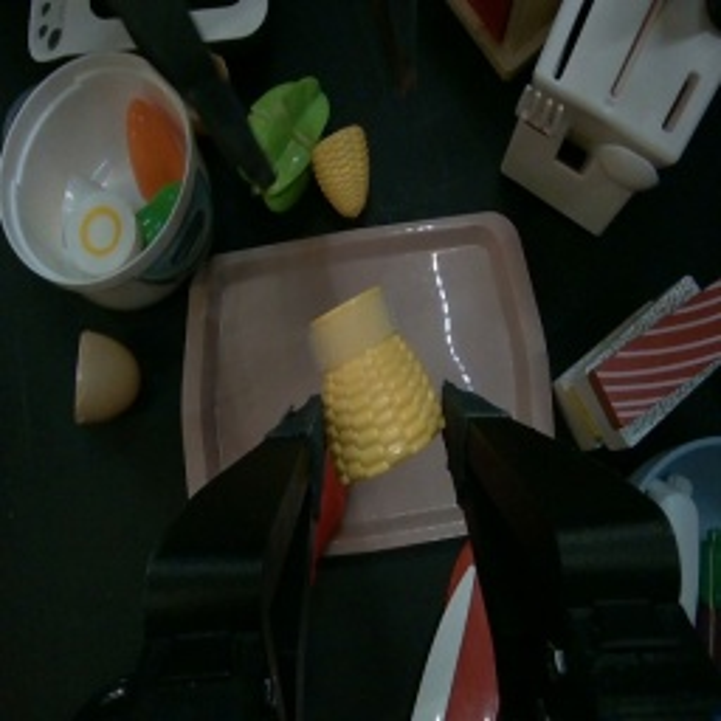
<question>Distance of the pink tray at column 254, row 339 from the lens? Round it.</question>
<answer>approximately 0.30 m</answer>
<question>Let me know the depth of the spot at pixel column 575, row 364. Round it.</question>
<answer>approximately 0.27 m</answer>
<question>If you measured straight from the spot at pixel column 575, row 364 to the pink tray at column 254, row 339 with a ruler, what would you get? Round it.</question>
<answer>approximately 0.21 m</answer>
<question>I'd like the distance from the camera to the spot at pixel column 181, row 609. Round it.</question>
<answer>approximately 0.06 m</answer>
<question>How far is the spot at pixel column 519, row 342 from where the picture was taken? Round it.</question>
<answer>approximately 0.28 m</answer>
